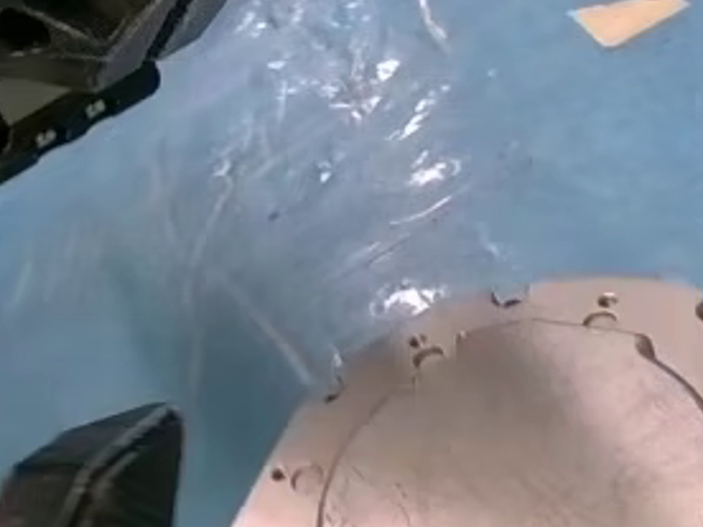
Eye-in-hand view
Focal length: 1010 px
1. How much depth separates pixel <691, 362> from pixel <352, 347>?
0.095 m
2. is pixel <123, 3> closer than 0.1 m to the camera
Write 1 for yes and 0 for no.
0
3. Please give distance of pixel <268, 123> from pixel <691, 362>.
0.212 m
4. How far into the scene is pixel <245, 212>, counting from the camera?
0.303 m
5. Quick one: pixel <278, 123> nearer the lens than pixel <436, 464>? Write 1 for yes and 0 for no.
0
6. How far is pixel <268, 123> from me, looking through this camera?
0.334 m
